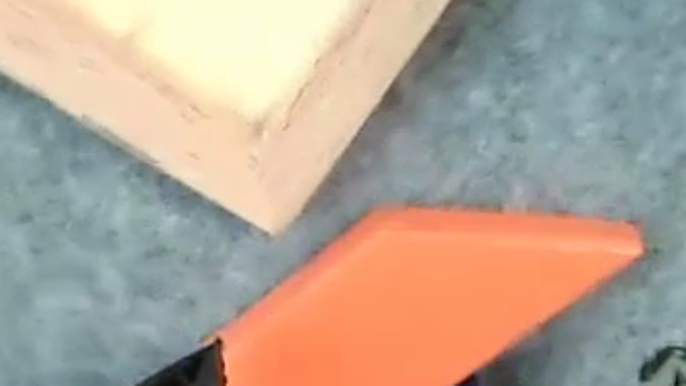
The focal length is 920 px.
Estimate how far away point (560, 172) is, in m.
0.130
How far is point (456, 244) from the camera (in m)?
0.124
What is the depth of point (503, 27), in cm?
12.3
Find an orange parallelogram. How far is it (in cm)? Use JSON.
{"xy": [421, 295], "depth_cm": 12.8}
